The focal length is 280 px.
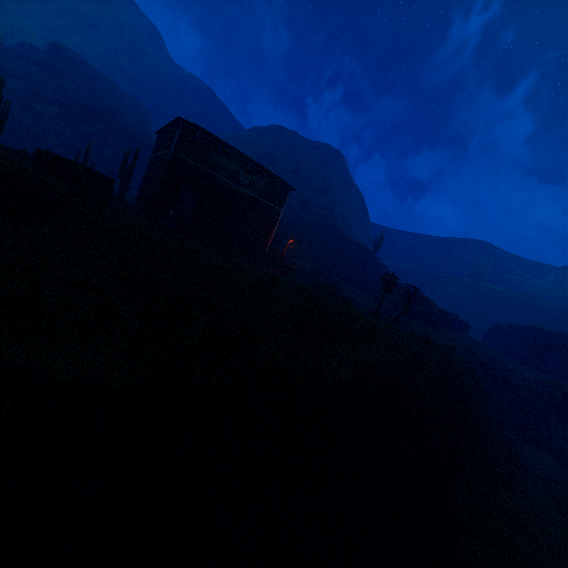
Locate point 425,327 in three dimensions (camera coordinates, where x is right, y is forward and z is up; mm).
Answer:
(14338, 28766, -4450)

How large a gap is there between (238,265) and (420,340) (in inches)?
502

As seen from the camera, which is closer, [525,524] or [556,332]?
[525,524]

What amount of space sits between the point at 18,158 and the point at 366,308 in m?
25.7

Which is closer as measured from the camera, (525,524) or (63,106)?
(525,524)

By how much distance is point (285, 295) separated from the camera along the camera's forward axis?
48.9 feet

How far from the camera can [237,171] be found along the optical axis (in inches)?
867

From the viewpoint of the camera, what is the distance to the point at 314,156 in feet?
213

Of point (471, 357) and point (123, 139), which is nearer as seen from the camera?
point (471, 357)

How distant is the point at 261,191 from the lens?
23.6m

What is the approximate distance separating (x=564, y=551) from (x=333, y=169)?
6580cm

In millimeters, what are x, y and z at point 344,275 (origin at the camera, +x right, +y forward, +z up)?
(8348, 39000, 1158)

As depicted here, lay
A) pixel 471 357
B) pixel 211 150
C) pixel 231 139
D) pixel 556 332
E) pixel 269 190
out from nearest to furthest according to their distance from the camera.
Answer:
pixel 211 150 → pixel 269 190 → pixel 471 357 → pixel 556 332 → pixel 231 139

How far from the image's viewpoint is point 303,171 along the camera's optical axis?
57156mm

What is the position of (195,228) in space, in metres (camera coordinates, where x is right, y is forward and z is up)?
(-5.92, 19.03, 3.72)

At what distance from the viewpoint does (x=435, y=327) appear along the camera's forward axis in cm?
3039

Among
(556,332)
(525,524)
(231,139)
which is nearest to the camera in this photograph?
(525,524)

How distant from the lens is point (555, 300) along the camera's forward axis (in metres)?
66.5

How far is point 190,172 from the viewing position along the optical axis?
20.2 m

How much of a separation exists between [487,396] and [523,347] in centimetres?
2377

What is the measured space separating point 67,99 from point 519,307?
81.9m

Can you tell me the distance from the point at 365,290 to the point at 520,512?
29.3 meters

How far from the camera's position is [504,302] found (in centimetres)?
5544
